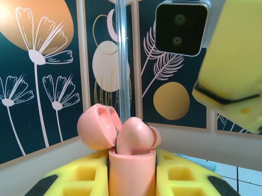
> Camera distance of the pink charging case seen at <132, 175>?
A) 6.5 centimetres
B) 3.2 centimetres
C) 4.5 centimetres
A
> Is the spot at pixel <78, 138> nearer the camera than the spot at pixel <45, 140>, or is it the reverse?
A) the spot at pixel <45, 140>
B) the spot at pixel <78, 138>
A
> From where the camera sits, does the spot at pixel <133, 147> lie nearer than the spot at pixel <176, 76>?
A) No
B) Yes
B
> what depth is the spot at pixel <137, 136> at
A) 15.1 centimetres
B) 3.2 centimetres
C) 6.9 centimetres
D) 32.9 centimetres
C
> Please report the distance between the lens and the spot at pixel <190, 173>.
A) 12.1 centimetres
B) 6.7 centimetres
B
